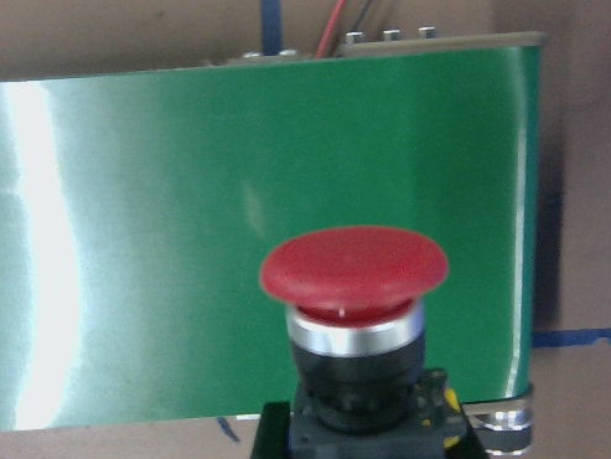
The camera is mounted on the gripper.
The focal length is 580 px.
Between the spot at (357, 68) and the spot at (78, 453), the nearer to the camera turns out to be the spot at (357, 68).
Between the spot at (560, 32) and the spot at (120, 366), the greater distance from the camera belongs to the spot at (560, 32).
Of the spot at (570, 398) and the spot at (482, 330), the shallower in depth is the spot at (482, 330).
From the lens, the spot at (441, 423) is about 0.14 m away.
